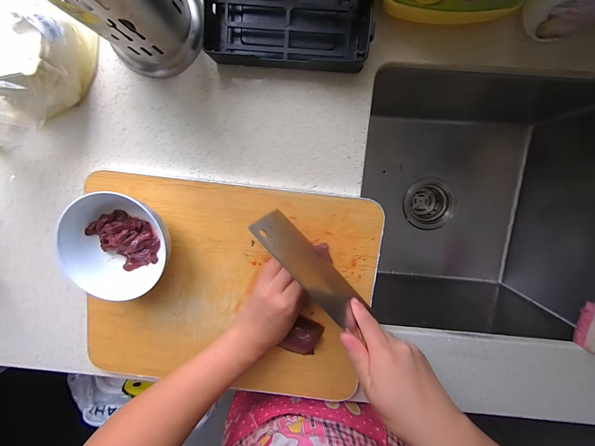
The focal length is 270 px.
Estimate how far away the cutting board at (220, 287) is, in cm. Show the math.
Endpoints: (83, 190), (384, 222)
Physical size: about 41.4 cm
Apparent size = sqrt((384 - 83)^2 + (222 - 190)^2) = 303 px
Distance from the camera = focal length * physical size / apparent size = 270 * 41.4 / 303 = 36.9 cm
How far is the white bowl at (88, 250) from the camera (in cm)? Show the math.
Endpoints: (57, 246), (171, 246)
Physical size: about 14.2 cm
Apparent size = 171 - 57 = 114 px
Distance from the camera = focal length * physical size / apparent size = 270 * 14.2 / 114 = 33.6 cm
